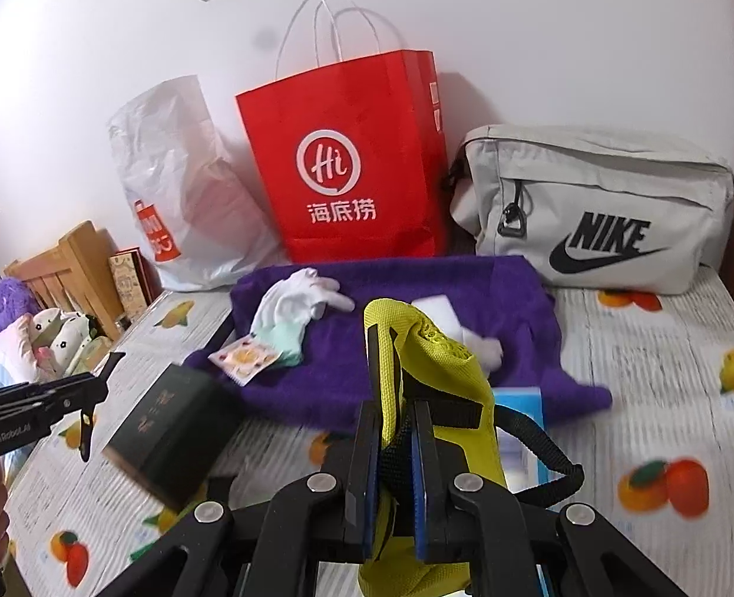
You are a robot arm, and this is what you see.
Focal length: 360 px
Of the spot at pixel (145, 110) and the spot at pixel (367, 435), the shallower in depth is the spot at pixel (367, 435).
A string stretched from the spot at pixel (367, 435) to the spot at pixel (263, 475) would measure 22.8 centimetres.
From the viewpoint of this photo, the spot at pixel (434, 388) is 12.2 centimetres away.
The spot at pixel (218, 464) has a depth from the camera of 28.5 centimetres.
